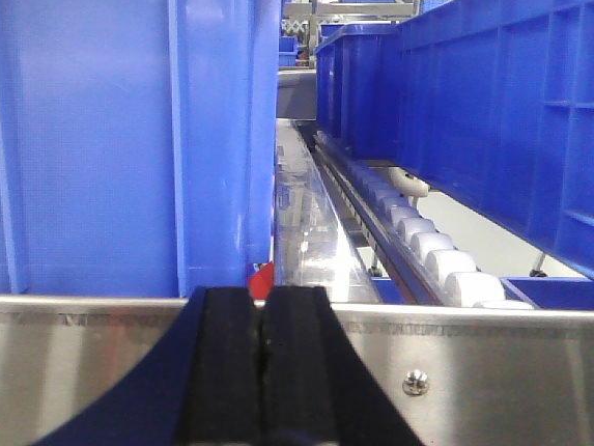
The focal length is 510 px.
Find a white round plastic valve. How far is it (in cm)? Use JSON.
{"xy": [465, 287], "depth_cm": 29.3}
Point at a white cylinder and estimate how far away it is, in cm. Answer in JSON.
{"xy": [443, 263], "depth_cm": 33.8}
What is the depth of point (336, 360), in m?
0.084
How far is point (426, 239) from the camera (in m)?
0.387
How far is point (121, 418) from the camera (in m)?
0.068
